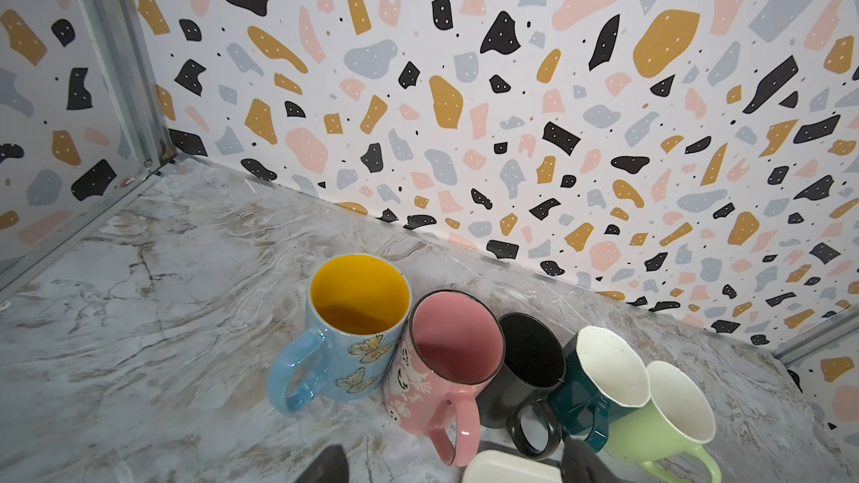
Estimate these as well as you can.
In this picture, the black mug at (541, 359) is positioned, with respect to the green mug at (671, 426), to the left.
Horizontally in the image, the pink mug at (437, 385) is, relative to the green mug at (671, 426), to the left.
To align with the gripper, the butterfly mug at (333, 363) must be shifted in the image frame to the right.
